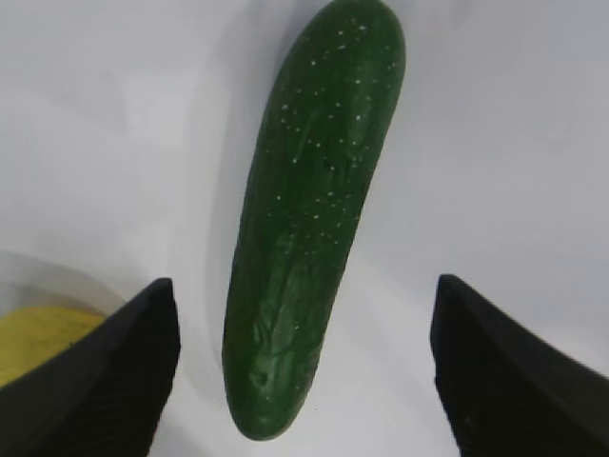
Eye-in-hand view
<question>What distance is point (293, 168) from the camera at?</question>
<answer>about 6.0 inches</answer>
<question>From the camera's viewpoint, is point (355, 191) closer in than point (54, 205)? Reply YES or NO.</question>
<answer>YES</answer>
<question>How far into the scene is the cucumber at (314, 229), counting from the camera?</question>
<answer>about 6.1 inches</answer>
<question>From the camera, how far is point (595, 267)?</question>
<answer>about 7.7 inches</answer>
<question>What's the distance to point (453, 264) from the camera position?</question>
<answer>about 7.8 inches</answer>
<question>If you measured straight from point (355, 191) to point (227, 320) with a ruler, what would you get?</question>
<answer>about 2.7 inches</answer>
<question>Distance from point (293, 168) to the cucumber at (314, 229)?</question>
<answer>about 0.9 inches</answer>
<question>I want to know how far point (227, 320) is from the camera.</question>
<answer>about 6.9 inches</answer>
